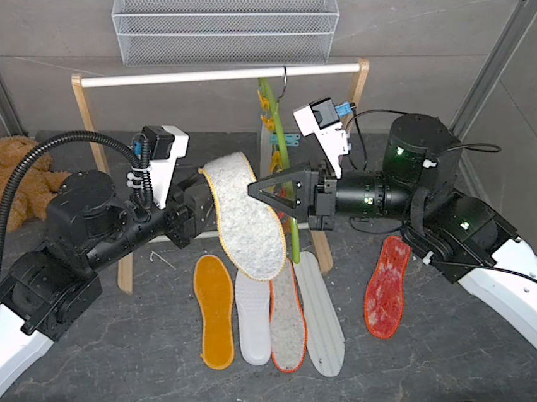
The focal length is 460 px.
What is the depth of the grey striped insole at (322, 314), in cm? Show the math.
Real size: about 24.1 cm
Endpoints: (315, 253), (329, 376)
Size in pixels = sqrt((329 - 315)^2 + (376 - 253)^2) = 124 px
Distance from the camera = focal length * real size / size in pixels = 460 * 24.1 / 124 = 89.4 cm
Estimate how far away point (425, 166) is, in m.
0.467
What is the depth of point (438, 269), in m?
0.499
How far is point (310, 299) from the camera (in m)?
0.934
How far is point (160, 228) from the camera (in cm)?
54.7
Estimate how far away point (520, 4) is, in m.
0.974
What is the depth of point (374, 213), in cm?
53.3
